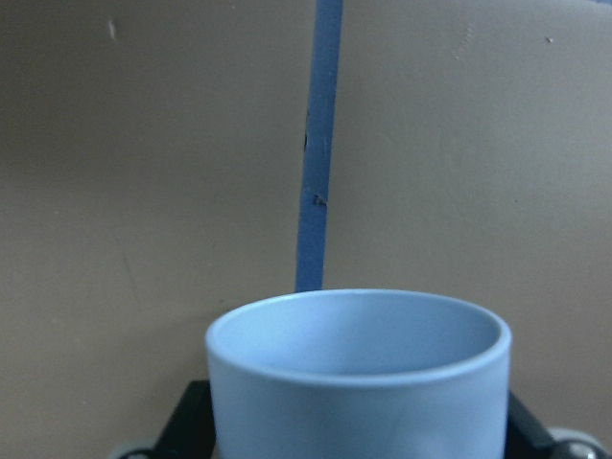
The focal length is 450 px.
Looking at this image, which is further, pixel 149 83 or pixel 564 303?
pixel 564 303

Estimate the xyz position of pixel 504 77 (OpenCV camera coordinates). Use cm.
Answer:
(8.1, -6.2, 18.1)

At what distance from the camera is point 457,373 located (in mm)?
119

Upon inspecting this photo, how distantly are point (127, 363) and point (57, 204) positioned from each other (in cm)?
5.9

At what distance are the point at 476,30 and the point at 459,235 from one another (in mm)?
83

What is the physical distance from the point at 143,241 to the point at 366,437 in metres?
0.098

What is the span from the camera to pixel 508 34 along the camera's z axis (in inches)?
7.15

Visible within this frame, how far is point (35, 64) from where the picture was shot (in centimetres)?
14.8

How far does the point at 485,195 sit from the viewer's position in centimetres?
17.8

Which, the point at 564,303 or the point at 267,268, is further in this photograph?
the point at 564,303

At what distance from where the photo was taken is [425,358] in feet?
0.524

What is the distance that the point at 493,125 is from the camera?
0.589ft

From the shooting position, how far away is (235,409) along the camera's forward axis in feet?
0.371

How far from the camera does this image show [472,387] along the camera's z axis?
118mm

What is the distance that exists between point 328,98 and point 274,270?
6.7 centimetres

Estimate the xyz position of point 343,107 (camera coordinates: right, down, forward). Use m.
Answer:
(0.014, -0.046, 0.168)

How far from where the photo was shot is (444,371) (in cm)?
11.7

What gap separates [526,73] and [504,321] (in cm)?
10.2

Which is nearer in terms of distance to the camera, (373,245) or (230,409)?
(230,409)

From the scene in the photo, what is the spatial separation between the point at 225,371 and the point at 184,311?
0.139 ft

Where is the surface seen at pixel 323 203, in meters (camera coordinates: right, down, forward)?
(0.007, -0.010, 0.166)

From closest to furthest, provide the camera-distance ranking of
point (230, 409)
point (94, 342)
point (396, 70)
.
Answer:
point (230, 409), point (94, 342), point (396, 70)

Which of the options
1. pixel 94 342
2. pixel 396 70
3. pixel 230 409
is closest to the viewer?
pixel 230 409
